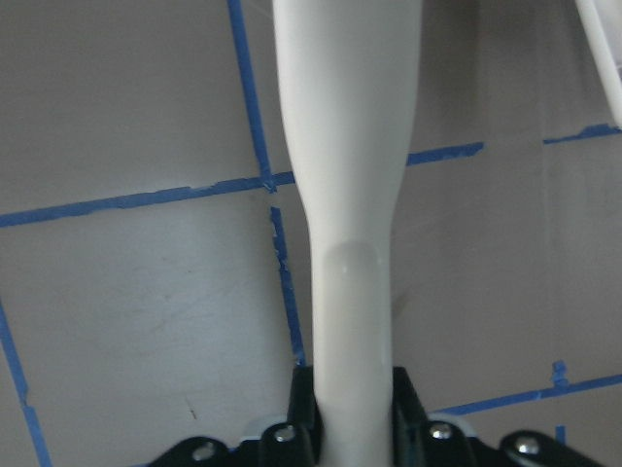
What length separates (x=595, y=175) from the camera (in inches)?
15.50

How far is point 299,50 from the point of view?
12.5 centimetres

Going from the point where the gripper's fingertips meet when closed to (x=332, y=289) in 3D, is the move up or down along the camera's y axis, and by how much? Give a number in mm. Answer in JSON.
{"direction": "up", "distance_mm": 41}

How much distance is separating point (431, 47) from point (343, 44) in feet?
0.892

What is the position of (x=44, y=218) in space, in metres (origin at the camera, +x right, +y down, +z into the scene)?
(-0.217, -0.014, 0.362)

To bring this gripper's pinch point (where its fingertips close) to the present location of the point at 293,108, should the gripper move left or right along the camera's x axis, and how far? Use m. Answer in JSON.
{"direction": "left", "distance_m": 0.018}

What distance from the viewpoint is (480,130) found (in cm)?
37.8

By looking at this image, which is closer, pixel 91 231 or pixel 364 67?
pixel 364 67

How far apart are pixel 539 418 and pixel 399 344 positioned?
6.42 inches

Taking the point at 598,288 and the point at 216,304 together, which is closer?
the point at 216,304

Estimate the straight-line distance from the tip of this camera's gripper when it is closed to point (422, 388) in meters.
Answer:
0.288

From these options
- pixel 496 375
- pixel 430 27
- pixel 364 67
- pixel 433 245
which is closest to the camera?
pixel 364 67

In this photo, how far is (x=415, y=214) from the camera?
15.26 inches

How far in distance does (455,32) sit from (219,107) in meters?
0.198

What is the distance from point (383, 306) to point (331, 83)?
0.067 m

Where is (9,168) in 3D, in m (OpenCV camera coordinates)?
(-0.239, -0.052, 0.353)

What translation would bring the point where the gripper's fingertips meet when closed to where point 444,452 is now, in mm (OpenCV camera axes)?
(18, -7, -56)

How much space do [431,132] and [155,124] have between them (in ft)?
0.731

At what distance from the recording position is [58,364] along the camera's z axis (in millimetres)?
386

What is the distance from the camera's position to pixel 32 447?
399 mm

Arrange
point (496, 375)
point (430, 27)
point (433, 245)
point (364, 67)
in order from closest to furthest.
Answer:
1. point (364, 67)
2. point (430, 27)
3. point (433, 245)
4. point (496, 375)

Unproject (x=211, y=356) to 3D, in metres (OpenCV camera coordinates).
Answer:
(-0.090, 0.107, 0.397)

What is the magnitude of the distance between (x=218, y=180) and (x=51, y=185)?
131mm

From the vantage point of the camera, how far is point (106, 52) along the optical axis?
0.343 meters

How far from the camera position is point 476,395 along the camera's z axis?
426 mm

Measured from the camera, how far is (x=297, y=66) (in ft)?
0.413

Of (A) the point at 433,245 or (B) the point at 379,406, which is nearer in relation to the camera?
(B) the point at 379,406
